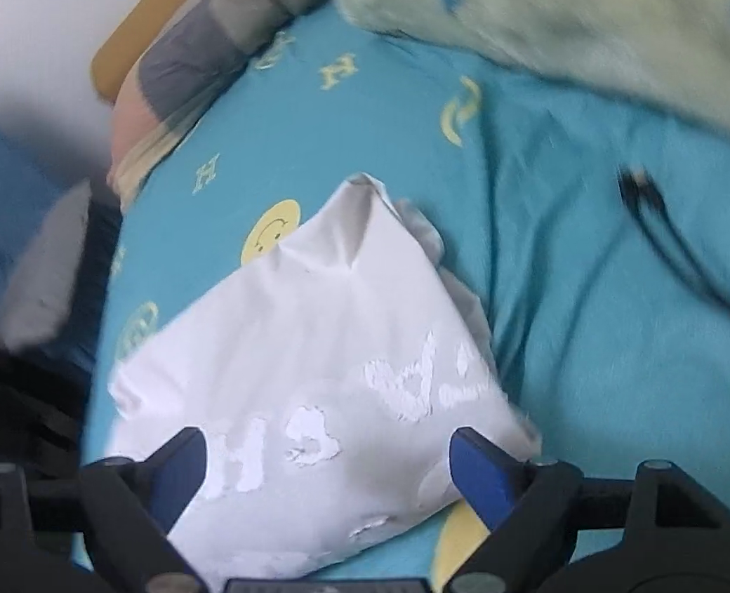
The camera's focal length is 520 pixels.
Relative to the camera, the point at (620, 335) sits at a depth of 0.213m.
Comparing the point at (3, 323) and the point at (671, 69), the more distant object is the point at (3, 323).
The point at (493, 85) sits 0.351m from the camera.
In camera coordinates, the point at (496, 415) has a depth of 0.185m.
